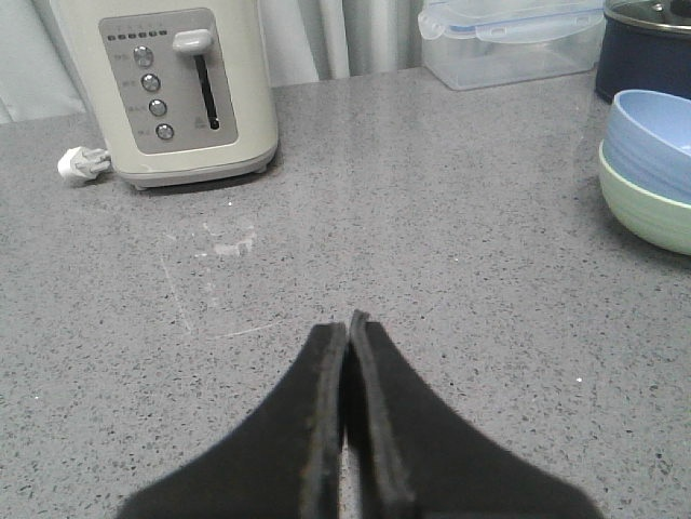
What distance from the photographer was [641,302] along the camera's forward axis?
33.2 centimetres

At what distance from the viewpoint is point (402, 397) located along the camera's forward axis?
0.281 ft

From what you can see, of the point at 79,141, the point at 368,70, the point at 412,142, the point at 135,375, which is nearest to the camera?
the point at 135,375

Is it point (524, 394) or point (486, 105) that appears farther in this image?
point (486, 105)

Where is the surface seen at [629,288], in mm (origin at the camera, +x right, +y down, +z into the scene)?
(182, 34, 342)

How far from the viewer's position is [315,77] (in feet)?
2.324

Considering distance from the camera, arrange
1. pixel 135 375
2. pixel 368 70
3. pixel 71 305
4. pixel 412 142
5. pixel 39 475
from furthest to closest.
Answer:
pixel 368 70 → pixel 412 142 → pixel 71 305 → pixel 135 375 → pixel 39 475

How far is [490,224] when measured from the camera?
1.349 feet

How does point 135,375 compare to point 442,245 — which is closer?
point 135,375

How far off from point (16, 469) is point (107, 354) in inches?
3.06

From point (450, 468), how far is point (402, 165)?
444mm

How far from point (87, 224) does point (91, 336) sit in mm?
143

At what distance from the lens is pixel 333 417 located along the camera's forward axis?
8.3cm

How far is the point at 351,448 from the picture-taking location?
0.345ft

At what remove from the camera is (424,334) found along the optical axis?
0.322m

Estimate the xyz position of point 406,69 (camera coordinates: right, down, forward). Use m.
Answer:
(0.081, -0.224, 0.719)

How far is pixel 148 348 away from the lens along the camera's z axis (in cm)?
32.9

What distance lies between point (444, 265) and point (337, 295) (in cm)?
8.0

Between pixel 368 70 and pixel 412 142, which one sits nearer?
pixel 412 142

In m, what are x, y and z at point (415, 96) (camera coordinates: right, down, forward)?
(0.083, -0.166, 0.637)

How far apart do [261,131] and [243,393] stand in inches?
9.86

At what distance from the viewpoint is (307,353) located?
0.106 m

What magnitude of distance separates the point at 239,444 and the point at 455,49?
604mm
